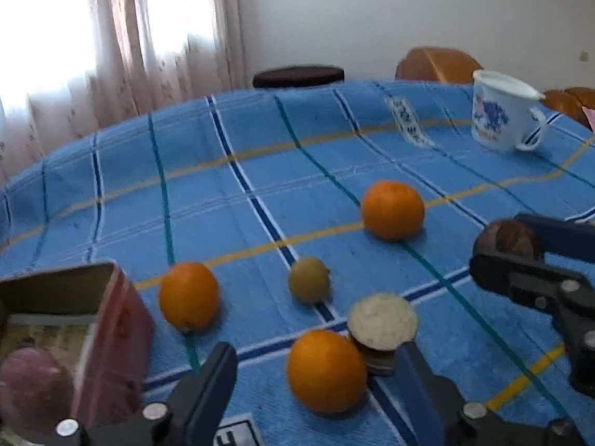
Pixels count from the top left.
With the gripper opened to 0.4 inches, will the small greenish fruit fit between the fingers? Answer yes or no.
No.
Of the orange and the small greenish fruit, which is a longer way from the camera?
The small greenish fruit is more distant.
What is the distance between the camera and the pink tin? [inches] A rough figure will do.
I'd say 5 inches.
